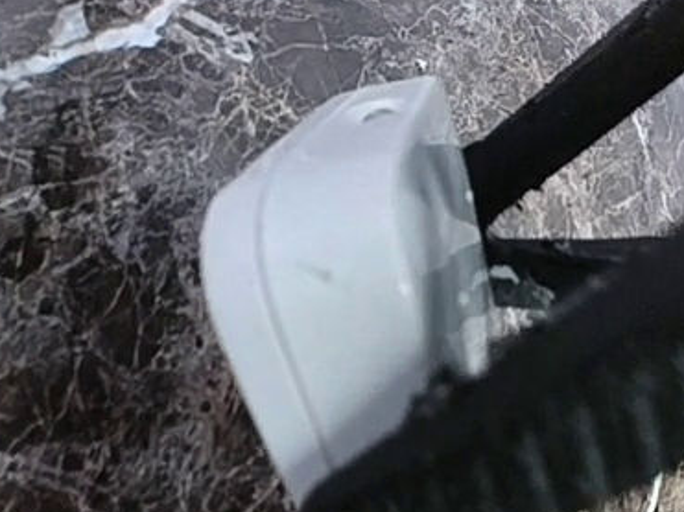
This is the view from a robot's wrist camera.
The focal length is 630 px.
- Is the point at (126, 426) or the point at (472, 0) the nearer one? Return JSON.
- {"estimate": "point at (126, 426)"}
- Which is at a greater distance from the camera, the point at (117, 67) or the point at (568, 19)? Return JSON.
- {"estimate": "point at (568, 19)"}
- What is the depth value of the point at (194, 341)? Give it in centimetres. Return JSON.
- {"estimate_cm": 12.1}
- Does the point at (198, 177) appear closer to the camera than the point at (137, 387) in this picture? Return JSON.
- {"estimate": false}
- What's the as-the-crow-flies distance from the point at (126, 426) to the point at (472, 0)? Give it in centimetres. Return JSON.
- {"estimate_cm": 19.7}
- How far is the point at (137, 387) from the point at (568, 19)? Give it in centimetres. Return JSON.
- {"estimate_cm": 26.6}
